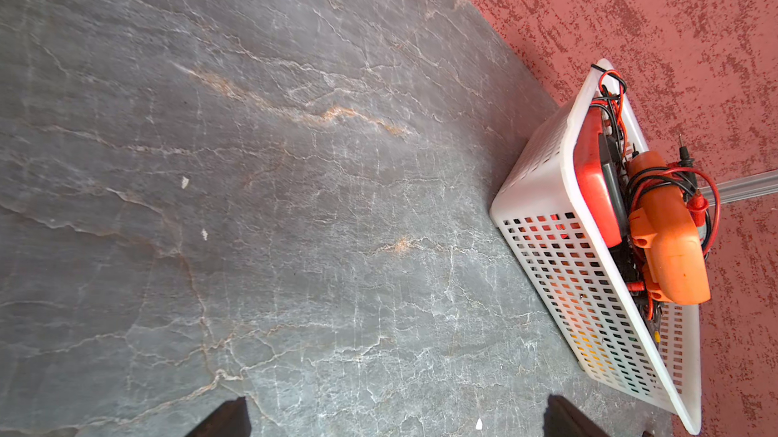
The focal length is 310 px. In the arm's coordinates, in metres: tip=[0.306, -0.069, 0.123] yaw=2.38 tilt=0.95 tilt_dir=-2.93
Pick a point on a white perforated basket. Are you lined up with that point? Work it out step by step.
White perforated basket: at (540, 214)
Going straight down, the gripper lands at: (275, 373)
Error right in the image ≈ 0.208 m
Error up in the image ≈ 0.121 m
Image right, in the arm's axes = (cos(yaw), sin(yaw)) = (cos(2.38), sin(2.38)) = (-0.724, 0.690)
Image up, in the arm's axes = (-sin(yaw), cos(yaw)) = (-0.690, -0.724)
Move = error right × image right + error up × image up = 0.208 × (-0.724, 0.690) + 0.121 × (-0.690, -0.724) = (-0.234, 0.056) m
Goal = tip + move = (0.306, -0.069) + (-0.234, 0.056) = (0.072, -0.013) m
Length of the move = √((-0.234)² + 0.056²) = 0.241 m
Lined up (within 0.02 m)? 0.241 ≥ 0.02, so no
